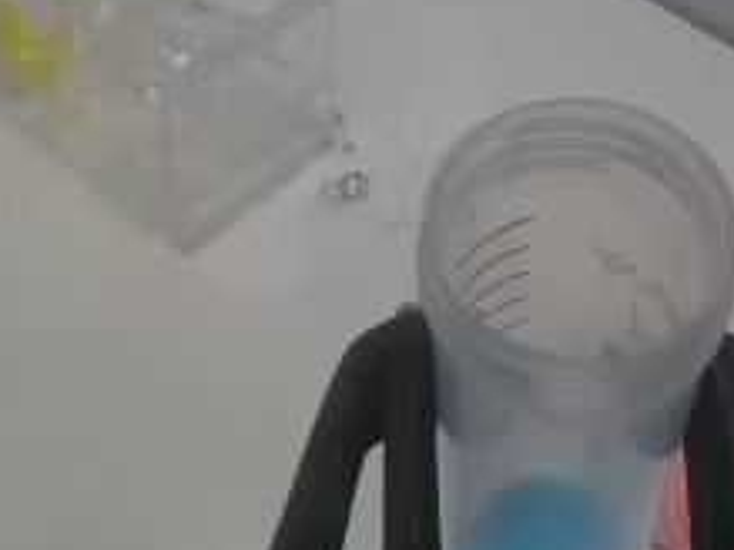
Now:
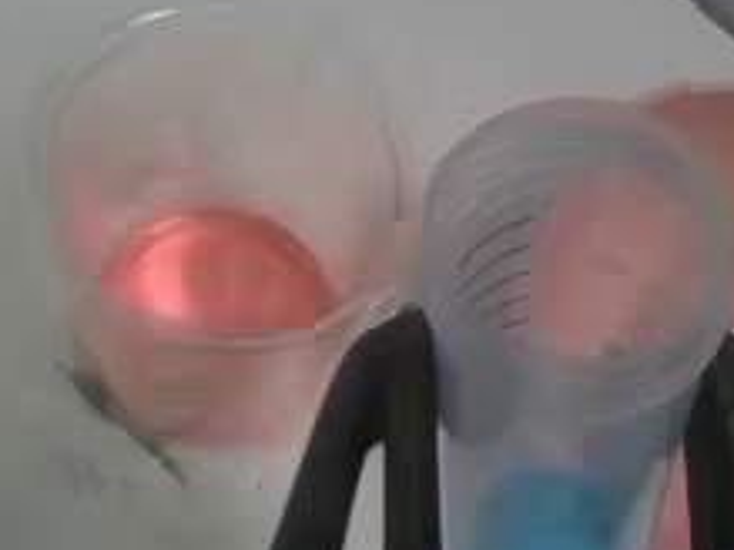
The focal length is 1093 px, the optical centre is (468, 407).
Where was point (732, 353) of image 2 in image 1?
on the gripper
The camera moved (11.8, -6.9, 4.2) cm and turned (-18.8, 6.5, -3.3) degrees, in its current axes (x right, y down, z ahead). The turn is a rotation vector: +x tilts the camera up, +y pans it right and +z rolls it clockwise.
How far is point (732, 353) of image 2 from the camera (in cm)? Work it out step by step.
In image 1: it moves with the camera, so can't triangulate
Estimated depth ≈ 11.8 cm
